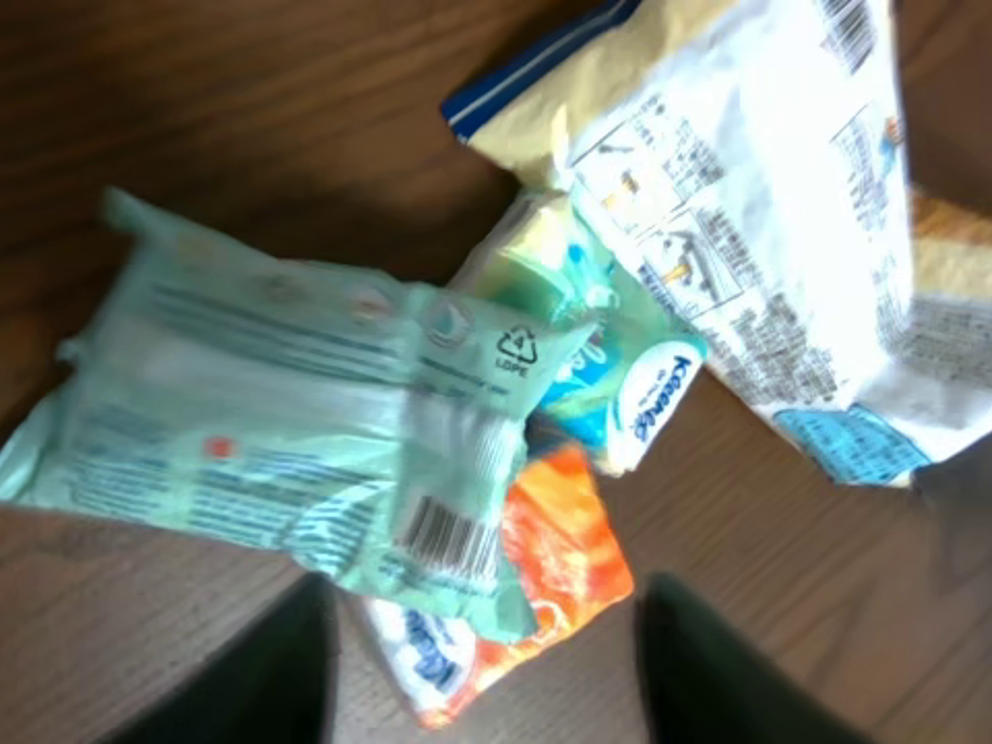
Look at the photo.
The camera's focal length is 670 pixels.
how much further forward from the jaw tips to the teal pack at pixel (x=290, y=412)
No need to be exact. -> around 2 in
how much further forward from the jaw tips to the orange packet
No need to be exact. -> around 3 in
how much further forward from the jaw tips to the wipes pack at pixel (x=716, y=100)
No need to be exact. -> around 5 in
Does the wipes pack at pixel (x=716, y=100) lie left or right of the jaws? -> right
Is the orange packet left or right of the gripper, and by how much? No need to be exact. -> 1 in right
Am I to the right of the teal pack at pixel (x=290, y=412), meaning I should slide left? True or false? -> true
